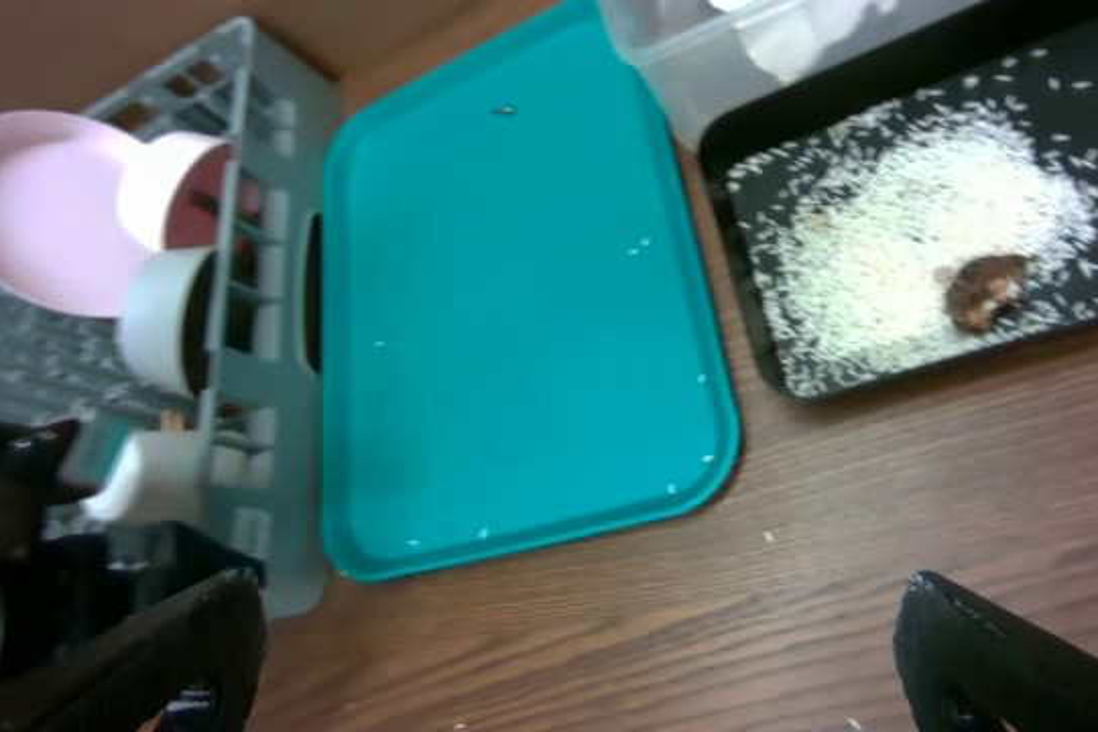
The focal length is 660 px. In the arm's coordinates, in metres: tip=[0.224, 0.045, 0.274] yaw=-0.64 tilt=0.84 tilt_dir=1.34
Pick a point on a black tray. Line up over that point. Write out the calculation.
Black tray: pixel (1086, 29)
Going straight down, the gripper lands at: (802, 592)
Offset right in the picture ≈ 0.179 m
Offset up in the picture ≈ 0.293 m
Picture right, in the arm's axes = (cos(yaw), sin(yaw)) = (cos(-0.64), sin(-0.64)) = (0.802, -0.597)
Picture up, in the arm's axes = (-sin(yaw), cos(yaw)) = (0.597, 0.802)
Move = offset right · picture right + offset up · picture up = 0.179 · (0.802, -0.597) + 0.293 · (0.597, 0.802) = (0.318, 0.128) m
Target = tip + move = (0.224, 0.045) + (0.318, 0.128) = (0.542, 0.173) m
Distance to move = √(0.318² + 0.128²) = 0.343 m
Lined up to begin with (within 0.02 m)? 0.343 ≥ 0.02, so no
